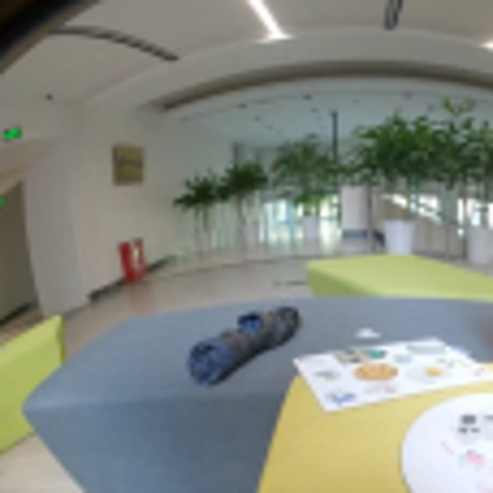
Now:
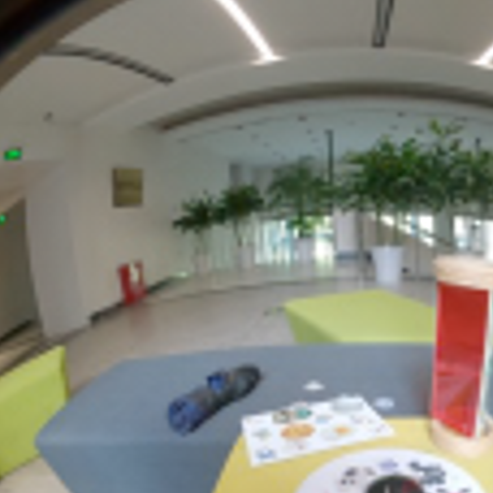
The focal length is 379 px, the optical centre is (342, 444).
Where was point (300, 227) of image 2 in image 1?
[305, 205]
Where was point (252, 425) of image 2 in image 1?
[312, 365]
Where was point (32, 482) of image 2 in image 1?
[25, 461]
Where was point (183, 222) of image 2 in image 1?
[185, 200]
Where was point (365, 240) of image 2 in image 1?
[374, 216]
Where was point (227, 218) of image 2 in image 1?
[230, 196]
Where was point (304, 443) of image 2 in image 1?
[391, 384]
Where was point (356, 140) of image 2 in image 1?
[364, 119]
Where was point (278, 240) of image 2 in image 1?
[282, 218]
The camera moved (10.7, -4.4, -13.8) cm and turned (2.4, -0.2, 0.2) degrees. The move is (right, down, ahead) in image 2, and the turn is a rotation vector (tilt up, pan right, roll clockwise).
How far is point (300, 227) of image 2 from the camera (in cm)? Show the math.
In image 1: (305, 205)
Lens distortion: too large to triangulate
Depth ≈ 537.4 cm
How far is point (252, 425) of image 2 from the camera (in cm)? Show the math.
In image 1: (312, 365)
Lens distortion: small
With the camera's turn undone = (312, 365) rotated by (-2.4, 0.2, -0.2) degrees = (313, 382)
Disparity in x = 313 - 252 = 61 px
Pixels from centre = 313 - 342 = -29 px
Depth = (focal length × move right - pixels from centre × move ahead) / disparity = (379 × 10.7 - (-29) × (-13.8)) / 61 = (4055.3 - 400.2) / 61 = 3655.1 / 61 = 59.9 cm
